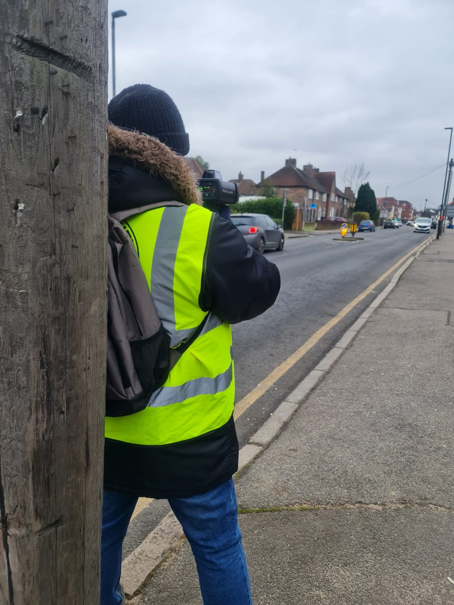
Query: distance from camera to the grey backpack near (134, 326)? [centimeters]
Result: Somewhere near 151.0 cm.
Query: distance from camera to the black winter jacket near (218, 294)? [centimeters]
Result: Somewhere near 155.4 cm.
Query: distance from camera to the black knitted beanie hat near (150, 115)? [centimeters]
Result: Somewhere near 174.0 cm.
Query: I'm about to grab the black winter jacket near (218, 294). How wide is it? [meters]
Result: Somewhere near 0.469 m.
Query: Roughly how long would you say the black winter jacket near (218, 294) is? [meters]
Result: Looks like 0.753 m.
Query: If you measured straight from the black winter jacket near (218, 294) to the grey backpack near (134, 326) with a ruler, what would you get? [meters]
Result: Somewhere around 0.194 m.
